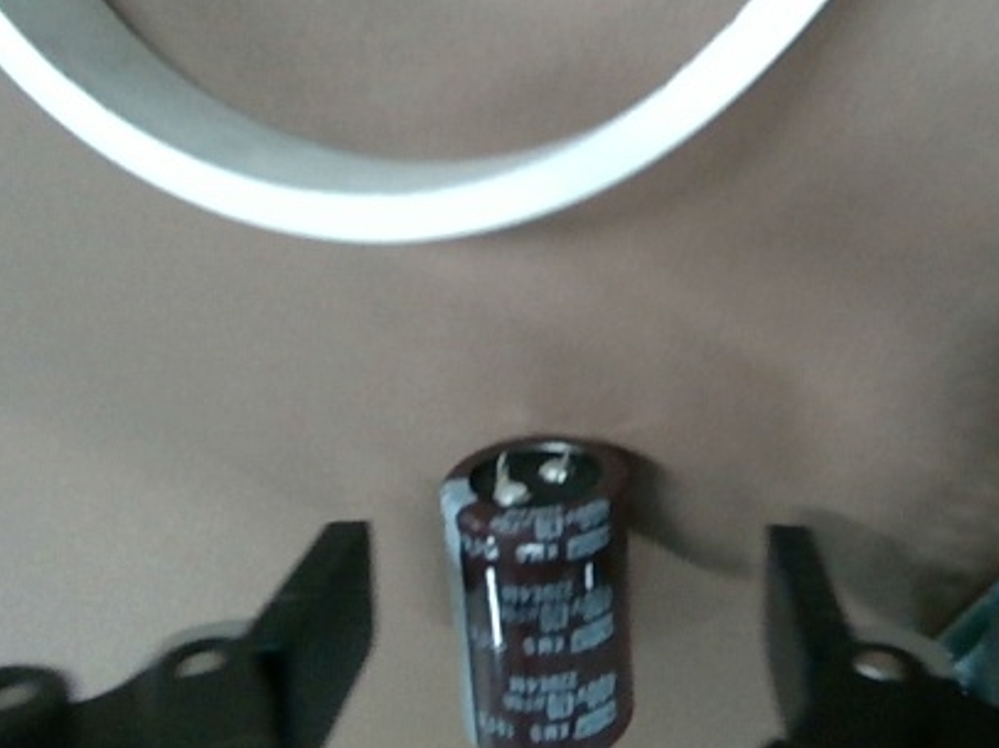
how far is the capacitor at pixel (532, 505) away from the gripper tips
2.7cm.

